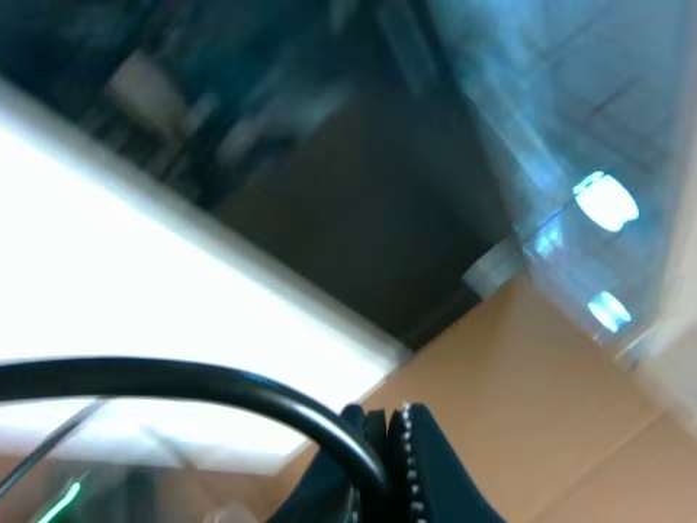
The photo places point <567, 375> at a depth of ninety-five centimetres.
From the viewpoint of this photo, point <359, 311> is ninety-six centimetres away.
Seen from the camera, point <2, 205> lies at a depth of forty-eight centimetres.
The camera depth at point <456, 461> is seven centimetres.
